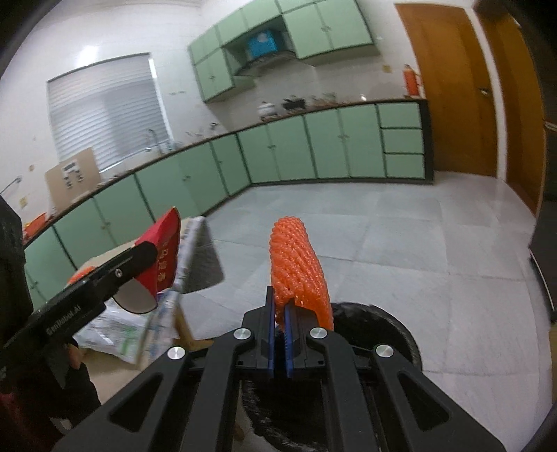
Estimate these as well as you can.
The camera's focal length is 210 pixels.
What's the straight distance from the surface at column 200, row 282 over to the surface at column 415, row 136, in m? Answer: Approximately 1.859m.
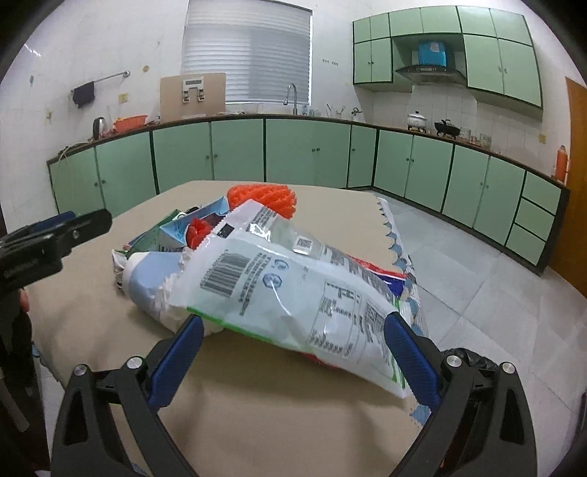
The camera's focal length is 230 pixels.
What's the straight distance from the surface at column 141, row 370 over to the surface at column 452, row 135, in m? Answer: Approximately 2.521m.
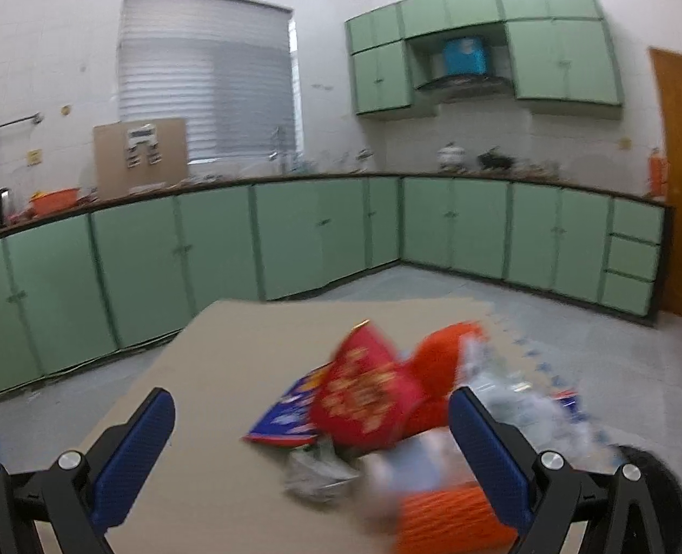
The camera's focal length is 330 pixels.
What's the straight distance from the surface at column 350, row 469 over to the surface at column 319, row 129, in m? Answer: Approximately 2.798m.
